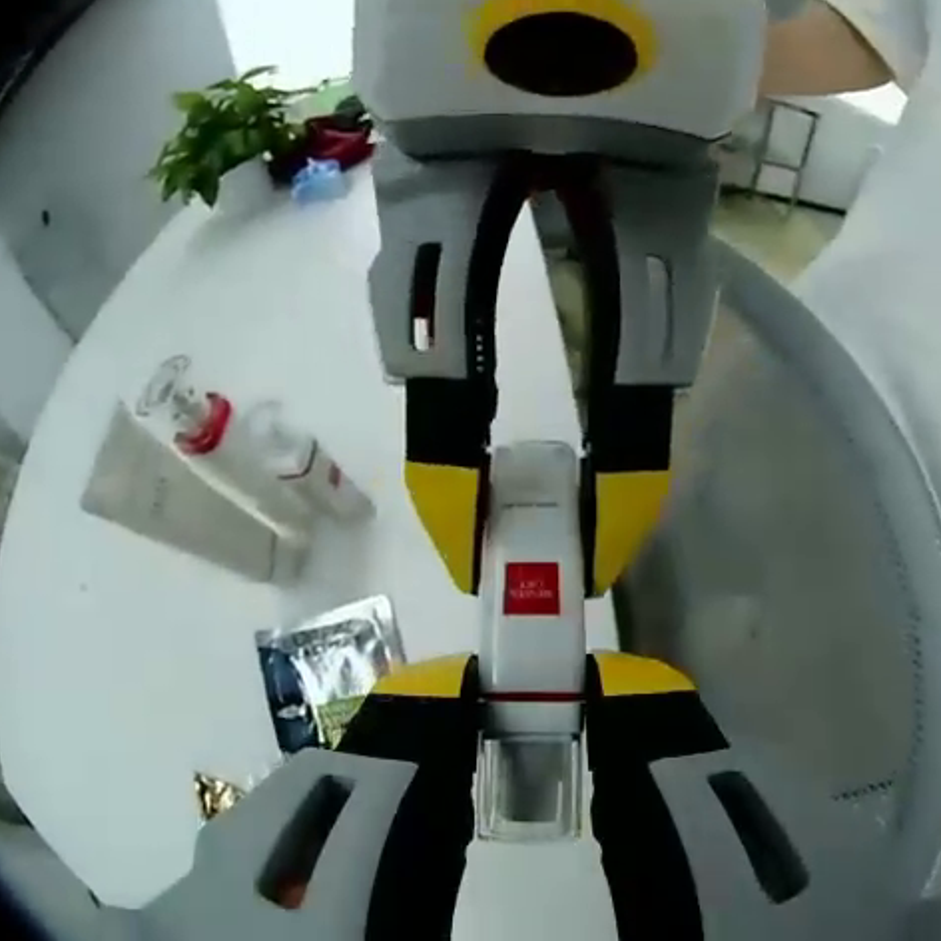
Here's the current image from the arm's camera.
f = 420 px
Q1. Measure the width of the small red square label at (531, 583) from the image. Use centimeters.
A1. 1.5 centimeters.

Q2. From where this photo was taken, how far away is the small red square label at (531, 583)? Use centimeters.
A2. 11.3 centimeters.

